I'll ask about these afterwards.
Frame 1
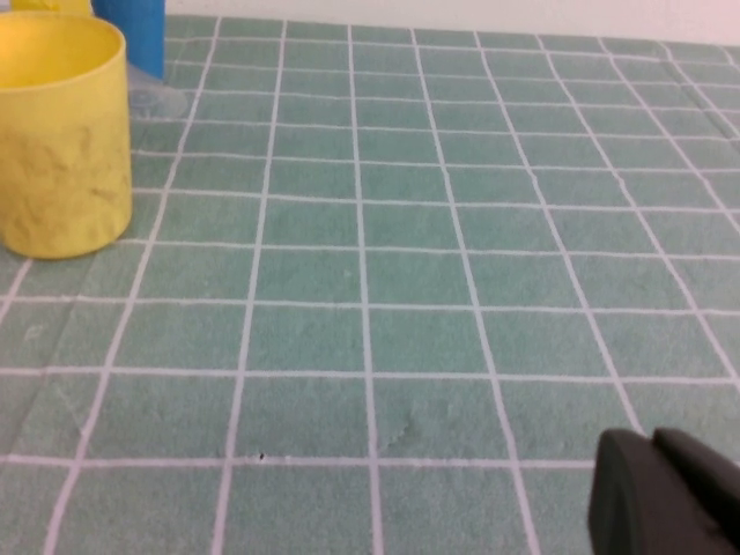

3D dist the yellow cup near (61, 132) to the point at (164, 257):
6.8 centimeters
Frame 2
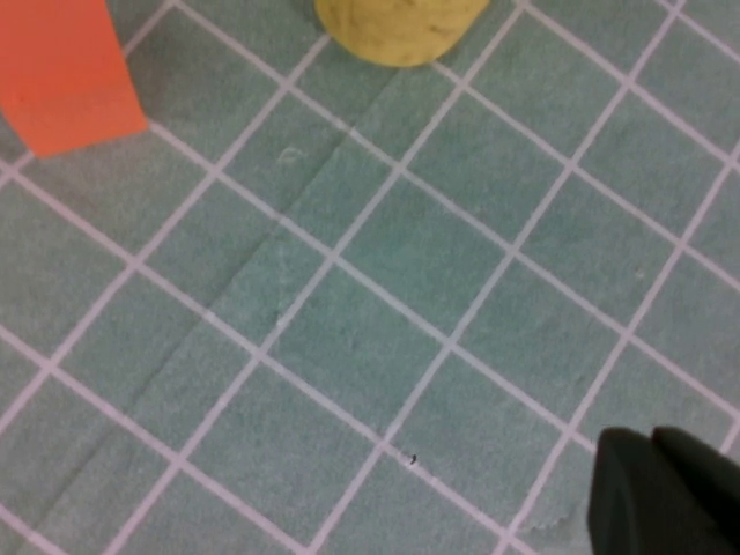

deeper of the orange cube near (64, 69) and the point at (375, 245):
The point at (375, 245)
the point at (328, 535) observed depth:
23.5 centimeters
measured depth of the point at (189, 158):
25.6 centimeters
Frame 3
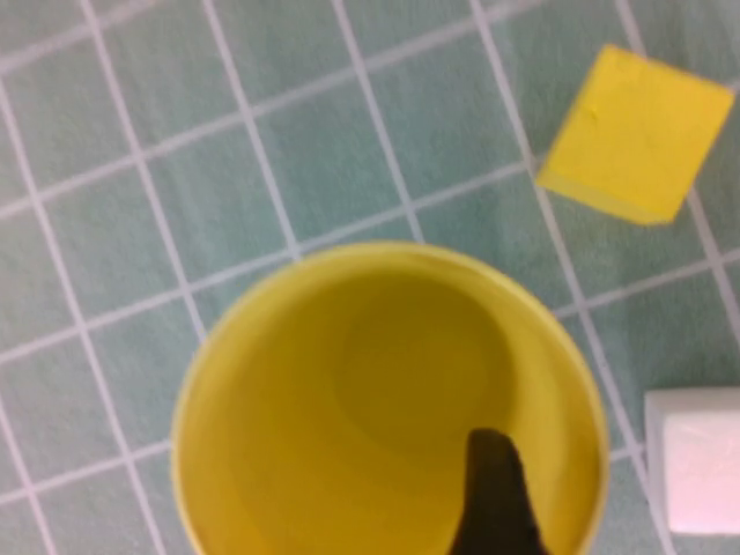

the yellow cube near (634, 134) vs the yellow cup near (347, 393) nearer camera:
The yellow cube
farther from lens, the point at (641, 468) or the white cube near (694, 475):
The point at (641, 468)
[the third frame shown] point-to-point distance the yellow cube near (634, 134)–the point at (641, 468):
11.7 centimeters
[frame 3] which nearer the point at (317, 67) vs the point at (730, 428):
The point at (730, 428)
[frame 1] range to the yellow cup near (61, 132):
29.1 centimeters
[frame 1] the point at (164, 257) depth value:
32.3 centimeters
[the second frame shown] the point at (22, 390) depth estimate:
23.2 centimeters
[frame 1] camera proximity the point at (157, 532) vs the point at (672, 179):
The point at (157, 532)
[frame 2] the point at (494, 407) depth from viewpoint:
25.5 centimeters
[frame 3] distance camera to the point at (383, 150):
24.7 centimeters
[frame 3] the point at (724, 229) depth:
23.3 centimeters
